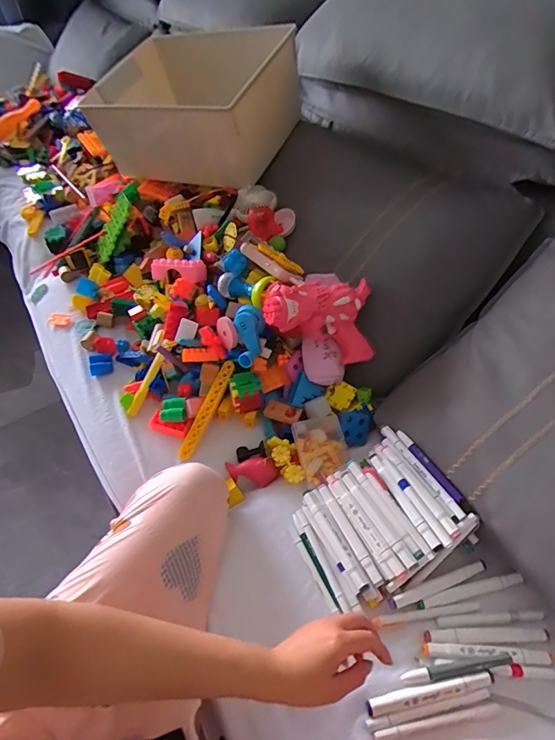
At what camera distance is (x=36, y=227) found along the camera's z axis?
44.46 inches

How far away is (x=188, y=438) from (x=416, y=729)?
1.537 feet

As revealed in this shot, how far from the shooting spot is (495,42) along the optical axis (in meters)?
0.604

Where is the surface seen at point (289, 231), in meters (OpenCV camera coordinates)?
(0.024, -0.274, 0.828)

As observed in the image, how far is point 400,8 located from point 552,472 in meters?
0.763

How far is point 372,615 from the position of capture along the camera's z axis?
536mm

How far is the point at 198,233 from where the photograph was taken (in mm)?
825

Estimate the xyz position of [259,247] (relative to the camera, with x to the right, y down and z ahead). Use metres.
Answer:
(-0.032, -0.215, 0.733)

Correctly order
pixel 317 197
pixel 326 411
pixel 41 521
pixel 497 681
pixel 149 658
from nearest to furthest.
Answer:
1. pixel 149 658
2. pixel 497 681
3. pixel 326 411
4. pixel 317 197
5. pixel 41 521

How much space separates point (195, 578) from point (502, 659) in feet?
1.248

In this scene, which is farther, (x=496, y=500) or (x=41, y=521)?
(x=41, y=521)

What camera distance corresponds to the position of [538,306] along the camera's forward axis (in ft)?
1.922

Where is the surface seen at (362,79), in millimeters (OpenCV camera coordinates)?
(165, -559, 807)

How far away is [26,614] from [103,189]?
3.483ft

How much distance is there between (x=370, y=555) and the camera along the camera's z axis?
551 millimetres

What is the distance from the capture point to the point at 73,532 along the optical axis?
1.003 metres

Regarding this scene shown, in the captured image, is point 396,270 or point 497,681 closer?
point 497,681

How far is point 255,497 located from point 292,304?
30.8 cm

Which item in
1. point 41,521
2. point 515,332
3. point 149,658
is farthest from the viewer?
point 41,521

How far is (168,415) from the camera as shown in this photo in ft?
2.302

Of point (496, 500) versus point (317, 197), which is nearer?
point (496, 500)

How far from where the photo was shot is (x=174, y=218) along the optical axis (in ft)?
3.075

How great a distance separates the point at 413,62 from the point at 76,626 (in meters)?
0.915
